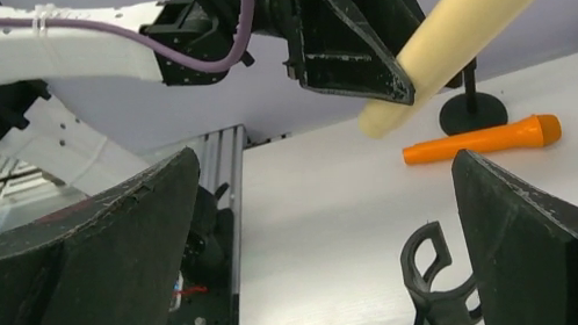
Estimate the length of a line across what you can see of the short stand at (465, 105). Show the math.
Physical size: about 9.4 cm
Opposite edges: (440, 122), (485, 93)
Apparent size = sqrt((485 - 440)^2 + (122 - 93)^2) = 54 px
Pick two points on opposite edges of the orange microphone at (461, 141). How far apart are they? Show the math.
Physical size: about 22.9 cm
Opposite edges: (403, 149), (559, 128)
Apparent size = sqrt((559 - 403)^2 + (149 - 128)^2) = 157 px
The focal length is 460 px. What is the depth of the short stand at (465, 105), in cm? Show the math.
Depth = focal length * physical size / apparent size = 460 * 9.4 / 54 = 80.1 cm
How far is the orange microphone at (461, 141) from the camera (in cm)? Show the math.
Depth = focal length * physical size / apparent size = 460 * 22.9 / 157 = 67.1 cm
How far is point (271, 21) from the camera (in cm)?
34.3
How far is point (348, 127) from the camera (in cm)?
82.1
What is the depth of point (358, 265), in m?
0.604
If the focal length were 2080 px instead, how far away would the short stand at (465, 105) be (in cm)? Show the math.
Depth = focal length * physical size / apparent size = 2080 * 9.4 / 54 = 362.1 cm
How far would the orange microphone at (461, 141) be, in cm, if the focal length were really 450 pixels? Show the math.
Depth = focal length * physical size / apparent size = 450 * 22.9 / 157 = 65.6 cm
